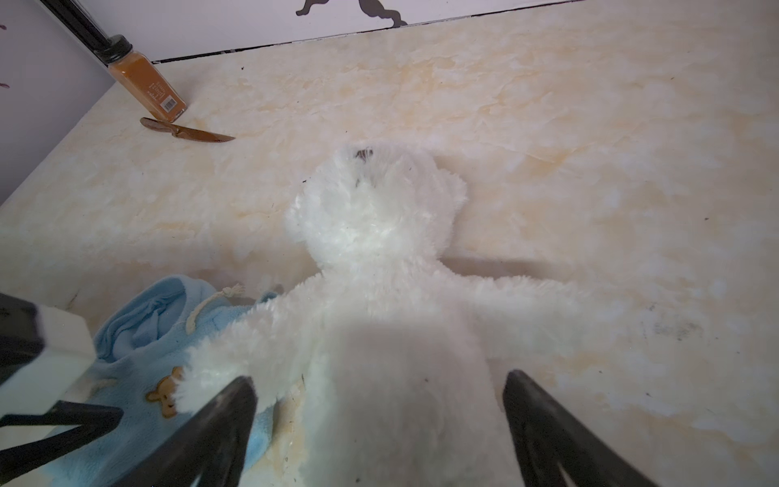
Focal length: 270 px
- How far forward along the tool axis does the bear located at (381, 325) sit relative to the gripper's fingertips? A rough figure will do. Tell me briefly.
- 6 centimeters.
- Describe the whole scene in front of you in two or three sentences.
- A fluffy white stuffed toy lies with its arms spread on a pale, marble-patterned surface, with dark gripper fingers near the bottom of the view. To its left is a small light blue garment with a brown bear design. Towards the back left, a knife lies near an orange-brown bottle with a dark cap.
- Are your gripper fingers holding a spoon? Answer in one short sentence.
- No, there is no spoon in the gripper.
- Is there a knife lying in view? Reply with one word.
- Yes
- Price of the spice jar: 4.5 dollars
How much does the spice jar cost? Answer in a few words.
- 4.5 dollars
- Determine whether the gripper is lined up with the bear located at (381, 325) to a tolerance of 1 centimeter.
- No
